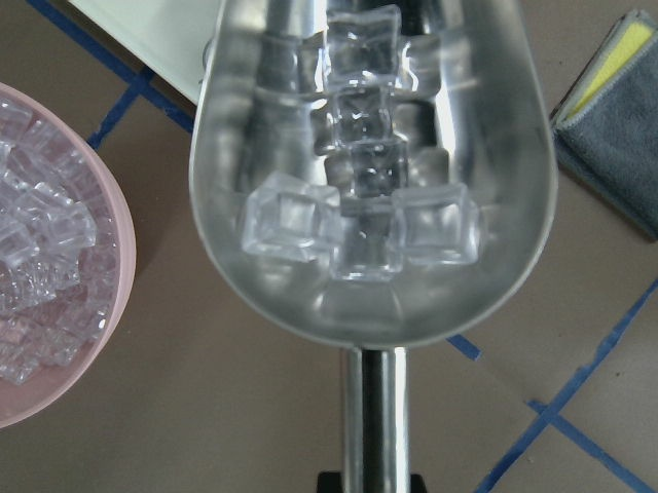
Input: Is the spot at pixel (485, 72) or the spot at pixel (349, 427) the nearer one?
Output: spot at pixel (349, 427)
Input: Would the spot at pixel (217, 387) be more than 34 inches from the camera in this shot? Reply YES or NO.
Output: NO
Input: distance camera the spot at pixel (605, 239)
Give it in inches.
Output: 14.1
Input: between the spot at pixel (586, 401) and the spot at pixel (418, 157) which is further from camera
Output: spot at pixel (586, 401)
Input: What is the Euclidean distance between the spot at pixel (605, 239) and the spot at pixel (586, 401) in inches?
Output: 4.9
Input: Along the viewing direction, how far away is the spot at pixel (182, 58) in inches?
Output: 13.5
